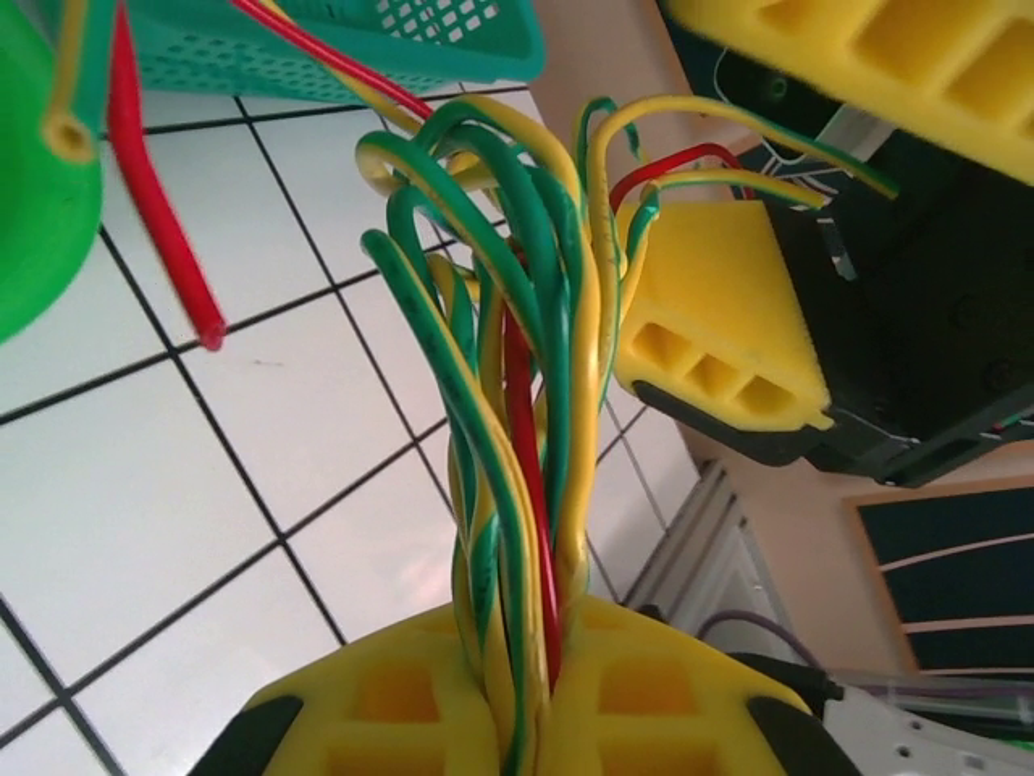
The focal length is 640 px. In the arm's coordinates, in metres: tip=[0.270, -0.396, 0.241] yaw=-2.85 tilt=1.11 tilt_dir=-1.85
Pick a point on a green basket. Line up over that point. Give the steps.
Green basket: at (33, 177)
Spot straight below the gripper: (69, 639)
Gap right in the picture ≈ -0.063 m
Gap up in the picture ≈ 0.121 m
Picture right, in the arm's axes = (cos(yaw), sin(yaw)) = (cos(-2.85), sin(-2.85)) = (-0.958, -0.287)
Picture up, in the arm's axes = (-sin(yaw), cos(yaw)) = (0.287, -0.958)
Move = gap right * picture right + gap up * picture up = -0.063 * (-0.958, -0.287) + 0.121 * (0.287, -0.958) = (0.095, -0.098) m
Goal = tip + move = (0.270, -0.396) + (0.095, -0.098) = (0.365, -0.494) m
Distance to move = sqrt(0.095^2 + (-0.098)^2) = 0.136 m
Lined up before the move (within 0.02 m)? 0.136 >= 0.02, so no
